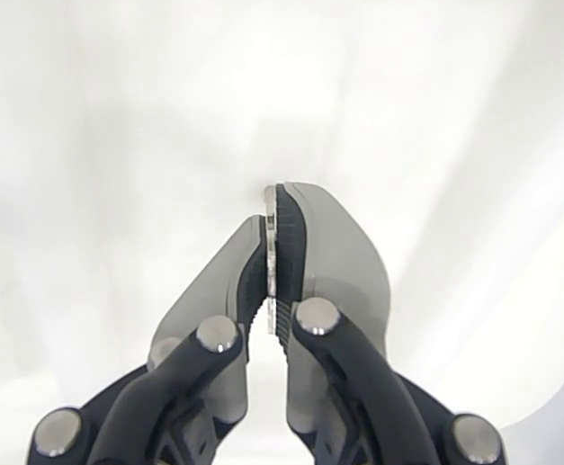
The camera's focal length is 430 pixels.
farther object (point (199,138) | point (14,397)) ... Point (14,397).
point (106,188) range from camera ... 0.164 m.
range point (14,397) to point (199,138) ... 0.171 m.
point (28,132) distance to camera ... 0.147 m.
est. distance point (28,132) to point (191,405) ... 0.122 m.
